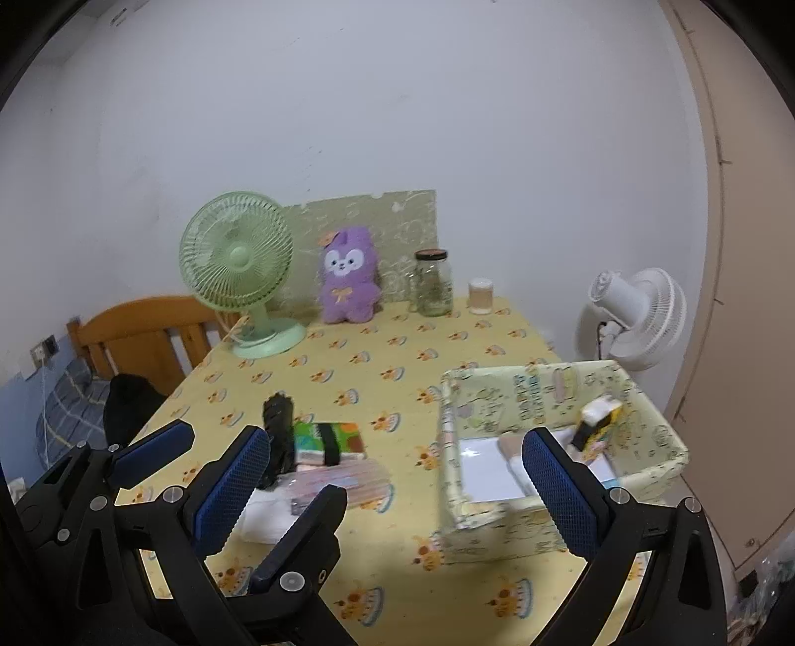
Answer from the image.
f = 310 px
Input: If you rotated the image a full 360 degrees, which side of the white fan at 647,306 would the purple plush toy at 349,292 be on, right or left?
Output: left
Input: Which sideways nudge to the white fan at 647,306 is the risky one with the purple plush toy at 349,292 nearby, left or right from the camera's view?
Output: left
